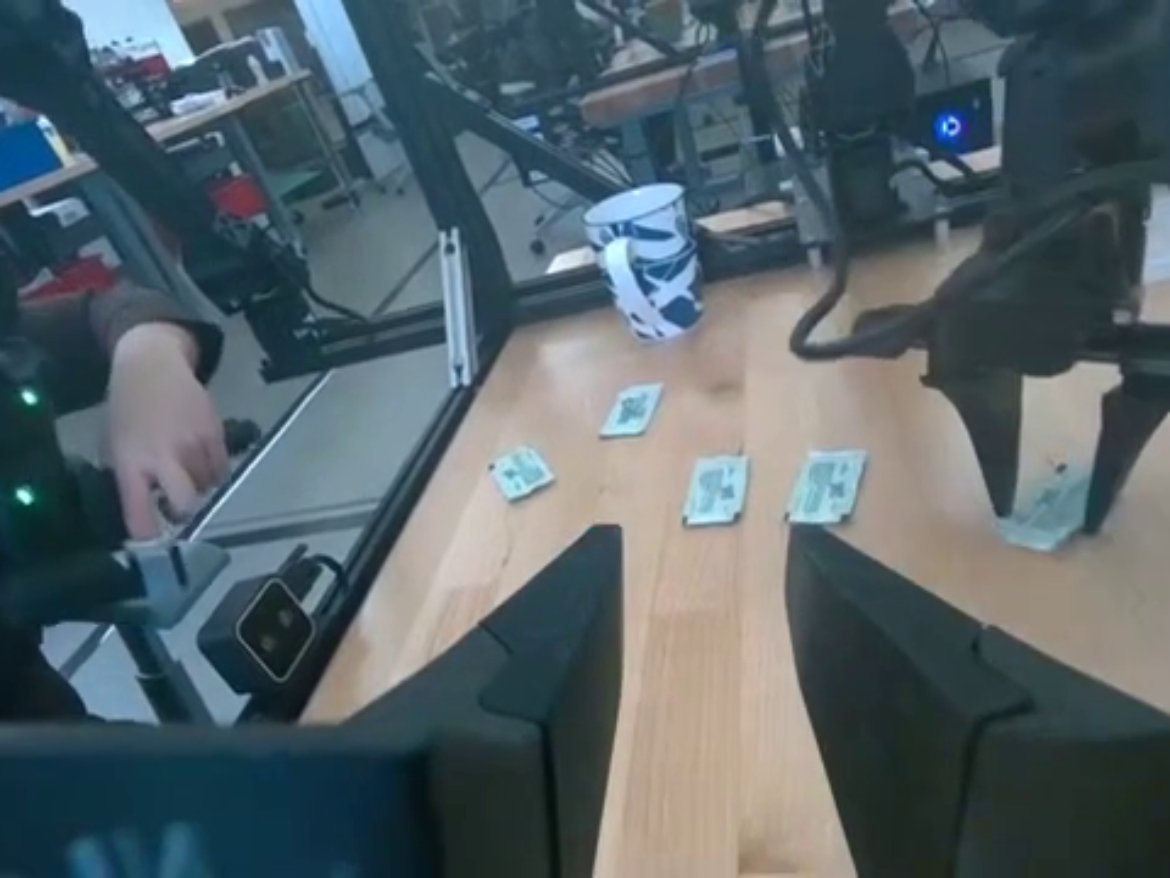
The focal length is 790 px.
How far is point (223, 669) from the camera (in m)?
0.40
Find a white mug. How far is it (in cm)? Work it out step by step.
Pixel: (637, 220)
Edge pixels: (630, 192), (666, 338)
Span in pixels = √((666 − 630)² + (338 − 192)²) = 150 px
Real span ≈ 12.4 cm
Distance = focal length × real span ÷ span in pixels = 790 × 12.4 ÷ 150 = 65.3 cm
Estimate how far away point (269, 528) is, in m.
2.32
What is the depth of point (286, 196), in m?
4.62
